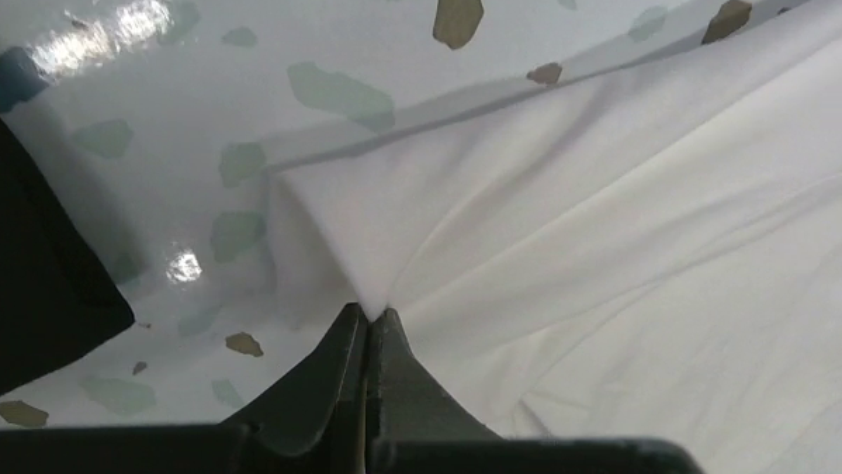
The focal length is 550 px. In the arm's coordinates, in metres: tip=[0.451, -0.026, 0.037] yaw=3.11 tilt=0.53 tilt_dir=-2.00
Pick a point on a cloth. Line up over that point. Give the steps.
Cloth: pixel (606, 256)
Spot straight below the gripper: (359, 284)
Offset right in the picture ~ 0.084 m
Offset up in the picture ~ 0.002 m
Picture right, in the arm's axes = (cos(yaw), sin(yaw)) = (cos(3.11), sin(3.11)) = (-1.000, 0.032)
Picture up, in the arm's axes = (-sin(yaw), cos(yaw)) = (-0.032, -1.000)
Move = offset right * picture right + offset up * picture up = 0.084 * (-1.000, 0.032) + 0.002 * (-0.032, -1.000) = (-0.084, 0.001) m
Target = tip + move = (0.451, -0.026) + (-0.084, 0.001) = (0.367, -0.025) m
Distance to move = sqrt((-0.084)**2 + 0.001**2) = 0.084 m
Already lined up (within 0.02 m)? 0.084 >= 0.02, so no
